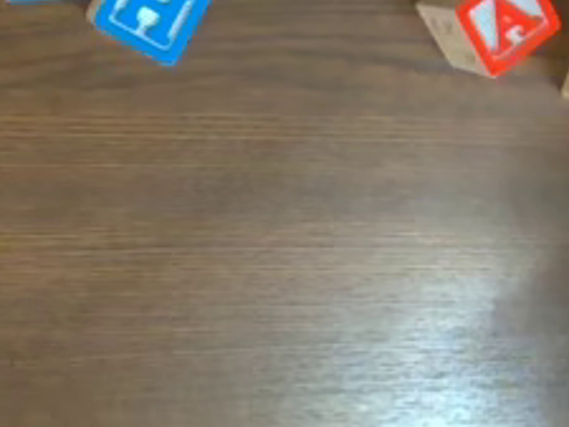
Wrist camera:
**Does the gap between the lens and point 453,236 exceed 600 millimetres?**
No

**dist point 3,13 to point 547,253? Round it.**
They're about 25 centimetres apart.

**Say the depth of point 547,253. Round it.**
I'd say 37 centimetres.

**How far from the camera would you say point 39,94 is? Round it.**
Its depth is about 29 centimetres.

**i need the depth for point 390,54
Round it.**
It's 32 centimetres away.

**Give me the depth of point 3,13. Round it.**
It's 28 centimetres away.

